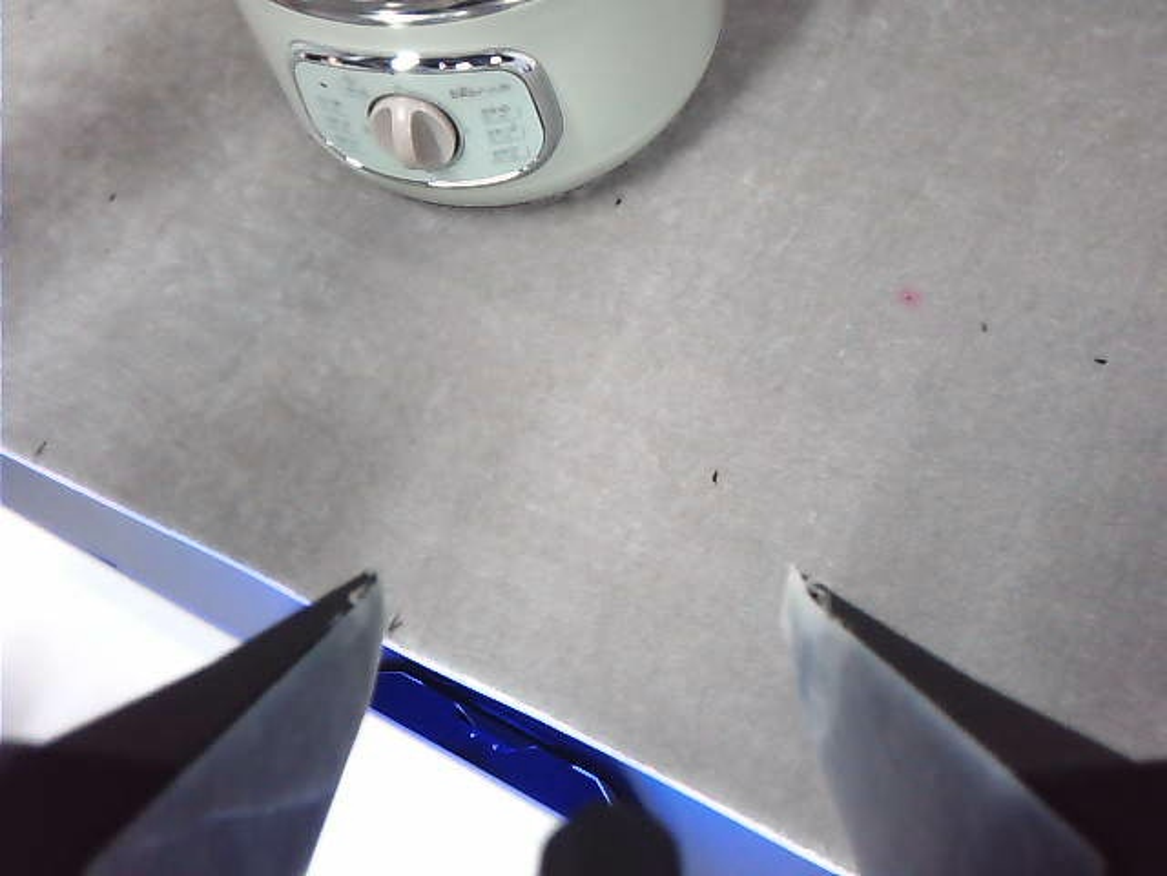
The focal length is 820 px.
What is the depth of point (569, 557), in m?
0.38
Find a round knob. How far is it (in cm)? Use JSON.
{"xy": [414, 132], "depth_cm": 35.8}
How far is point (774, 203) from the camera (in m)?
0.43
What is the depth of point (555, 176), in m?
0.41
